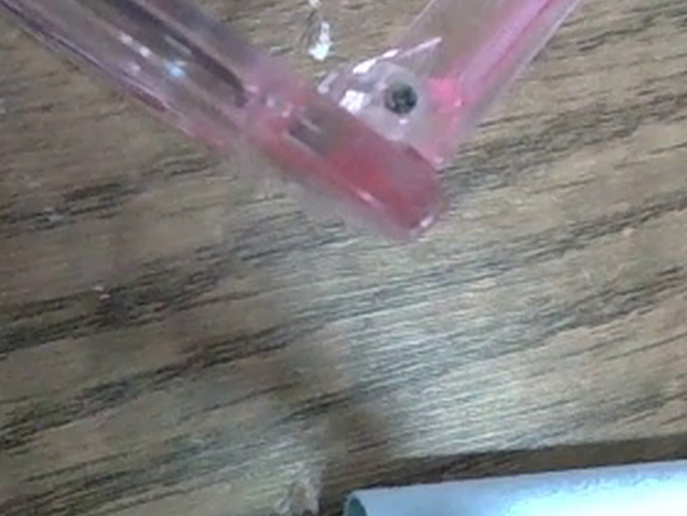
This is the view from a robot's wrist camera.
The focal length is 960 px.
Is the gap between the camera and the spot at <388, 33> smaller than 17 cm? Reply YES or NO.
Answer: YES
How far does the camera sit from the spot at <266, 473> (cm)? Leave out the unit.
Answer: 10.1
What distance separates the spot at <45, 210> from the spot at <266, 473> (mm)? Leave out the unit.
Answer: 36
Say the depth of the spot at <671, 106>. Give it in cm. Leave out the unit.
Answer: 11.3
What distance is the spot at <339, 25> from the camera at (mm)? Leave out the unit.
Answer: 96
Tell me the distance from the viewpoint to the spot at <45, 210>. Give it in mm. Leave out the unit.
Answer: 88
